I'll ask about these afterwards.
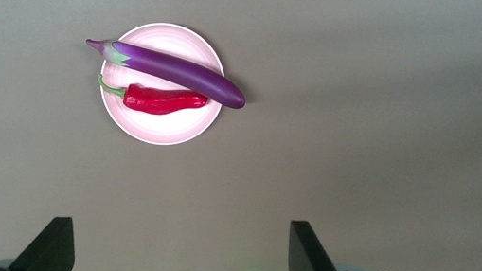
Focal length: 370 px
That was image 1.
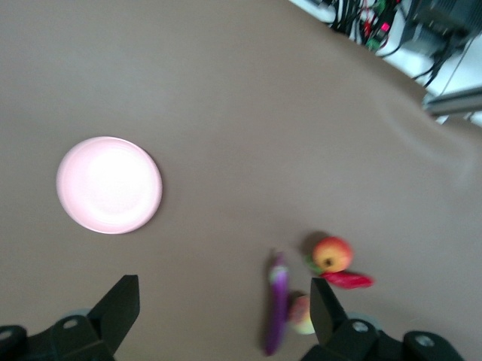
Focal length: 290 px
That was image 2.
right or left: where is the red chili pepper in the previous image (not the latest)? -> Left
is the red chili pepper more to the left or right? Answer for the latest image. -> Right
